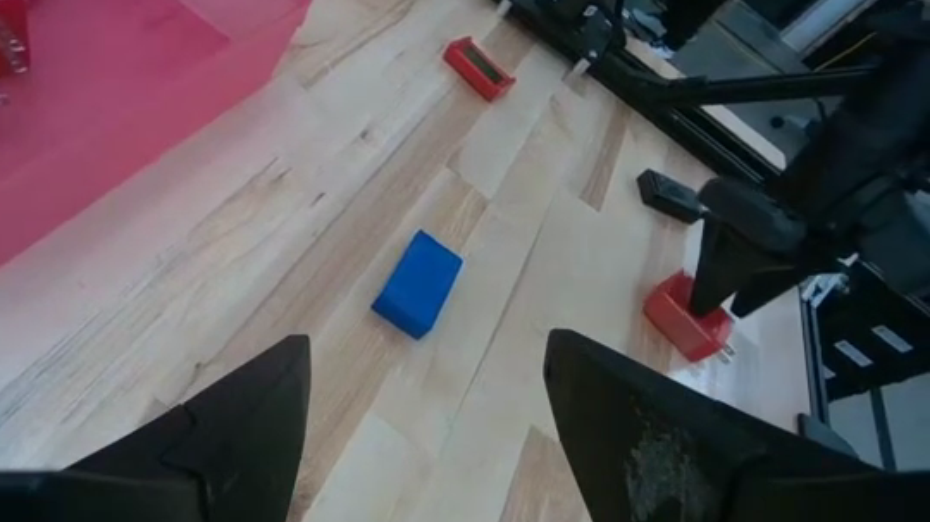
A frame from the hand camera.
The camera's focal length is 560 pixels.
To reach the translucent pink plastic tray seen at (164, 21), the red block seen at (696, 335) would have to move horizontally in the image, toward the left.
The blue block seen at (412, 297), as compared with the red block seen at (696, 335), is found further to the left in the image.
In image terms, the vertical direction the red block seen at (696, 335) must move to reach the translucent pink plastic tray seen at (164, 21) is up.
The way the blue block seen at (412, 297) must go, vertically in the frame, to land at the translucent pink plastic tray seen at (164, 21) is up.
